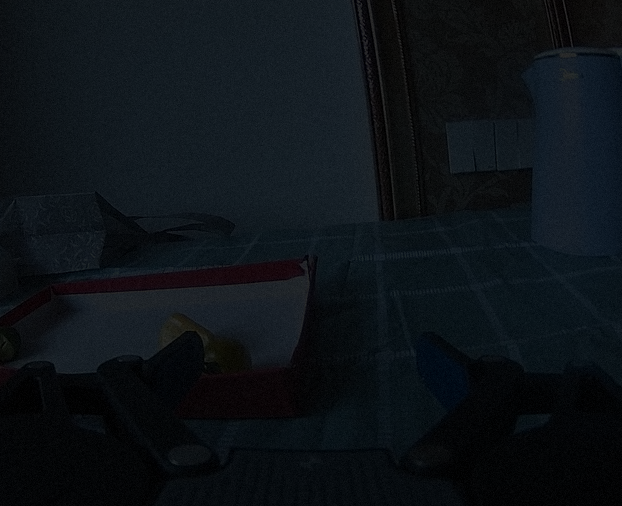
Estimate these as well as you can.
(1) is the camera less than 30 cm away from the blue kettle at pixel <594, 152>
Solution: no
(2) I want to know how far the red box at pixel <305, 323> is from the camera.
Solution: roughly 27.6 cm
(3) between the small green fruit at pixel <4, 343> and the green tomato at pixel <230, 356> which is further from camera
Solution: the small green fruit
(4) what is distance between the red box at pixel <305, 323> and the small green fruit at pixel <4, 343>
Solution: roughly 28.8 cm
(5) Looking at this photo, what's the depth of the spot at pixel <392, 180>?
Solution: roughly 68.5 cm
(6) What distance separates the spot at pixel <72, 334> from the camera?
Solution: roughly 35.7 cm
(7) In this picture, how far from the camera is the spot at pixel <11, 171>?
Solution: roughly 86.7 cm
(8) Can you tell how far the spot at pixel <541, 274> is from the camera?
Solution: roughly 36.3 cm
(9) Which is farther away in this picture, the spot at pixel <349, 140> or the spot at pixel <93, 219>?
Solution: the spot at pixel <349, 140>
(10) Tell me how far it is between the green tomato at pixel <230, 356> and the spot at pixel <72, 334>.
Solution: roughly 21.7 cm
